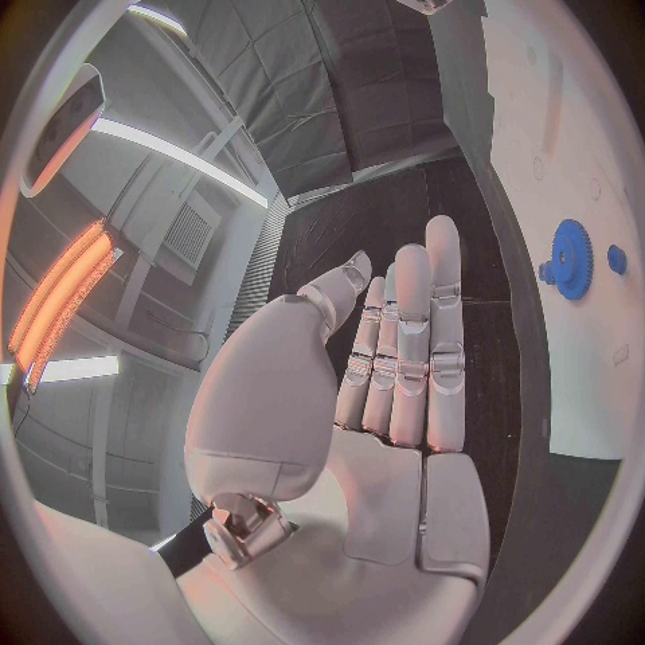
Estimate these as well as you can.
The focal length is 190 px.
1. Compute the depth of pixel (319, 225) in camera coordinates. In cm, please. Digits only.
113
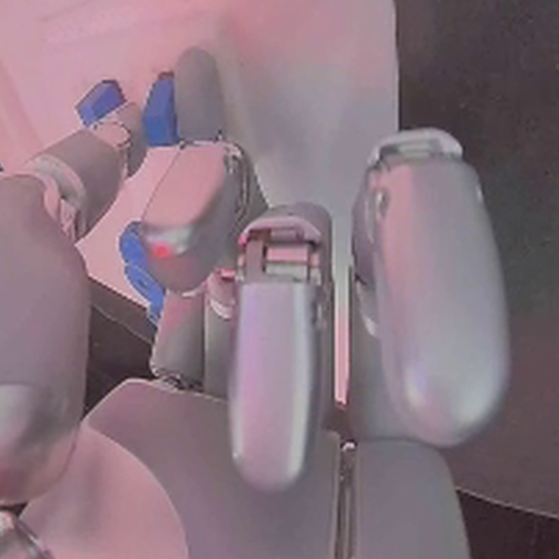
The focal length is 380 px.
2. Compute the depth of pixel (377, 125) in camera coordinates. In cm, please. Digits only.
12
